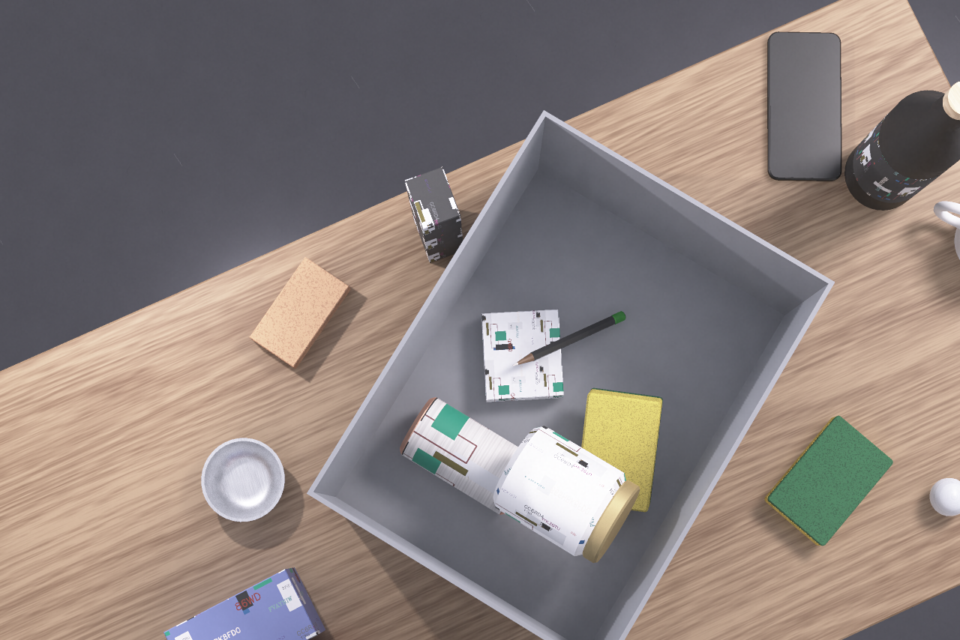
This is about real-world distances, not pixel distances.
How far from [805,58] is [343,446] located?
64.2 cm

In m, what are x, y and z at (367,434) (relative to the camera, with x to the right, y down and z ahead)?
(-0.108, 0.111, 1.601)

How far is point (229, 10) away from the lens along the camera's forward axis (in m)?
2.52

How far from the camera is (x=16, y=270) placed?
2.47 m

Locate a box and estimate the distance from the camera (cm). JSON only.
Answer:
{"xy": [257, 614], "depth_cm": 156.6}

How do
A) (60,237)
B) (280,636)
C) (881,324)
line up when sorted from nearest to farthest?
(280,636)
(881,324)
(60,237)

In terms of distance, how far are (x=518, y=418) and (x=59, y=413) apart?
463 mm

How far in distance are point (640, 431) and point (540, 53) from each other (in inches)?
41.08

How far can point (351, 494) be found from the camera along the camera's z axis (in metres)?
1.66

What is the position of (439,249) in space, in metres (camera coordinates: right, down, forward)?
(-0.040, -0.069, 1.633)

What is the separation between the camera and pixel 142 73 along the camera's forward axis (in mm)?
2504

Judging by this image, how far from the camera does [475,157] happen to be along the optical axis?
8.155 ft

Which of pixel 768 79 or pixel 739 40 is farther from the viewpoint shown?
pixel 739 40

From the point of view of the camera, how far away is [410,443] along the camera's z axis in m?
1.60

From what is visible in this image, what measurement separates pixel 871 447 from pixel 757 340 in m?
0.15

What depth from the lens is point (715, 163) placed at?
1.70 meters

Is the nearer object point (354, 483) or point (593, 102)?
point (354, 483)

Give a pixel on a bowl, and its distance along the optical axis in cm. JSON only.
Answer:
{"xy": [242, 480], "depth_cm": 165.7}

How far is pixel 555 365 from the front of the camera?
1.64 m
